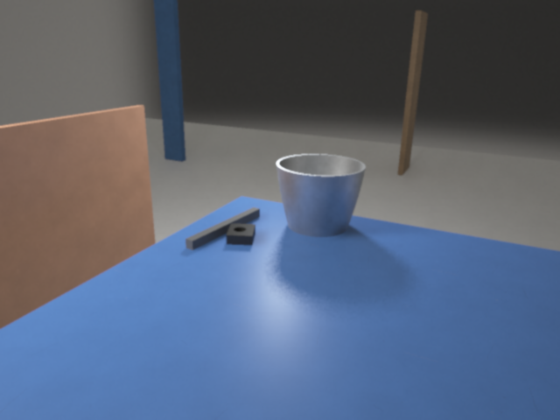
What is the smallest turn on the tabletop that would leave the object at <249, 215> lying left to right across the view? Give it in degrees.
57
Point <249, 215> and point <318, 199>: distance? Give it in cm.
21.3
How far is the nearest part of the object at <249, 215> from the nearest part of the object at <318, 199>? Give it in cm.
7.4
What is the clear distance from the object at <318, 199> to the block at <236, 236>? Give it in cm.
8.1
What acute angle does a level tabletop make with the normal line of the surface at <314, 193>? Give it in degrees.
9
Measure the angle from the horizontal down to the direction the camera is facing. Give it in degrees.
20
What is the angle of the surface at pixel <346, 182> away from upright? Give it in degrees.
7
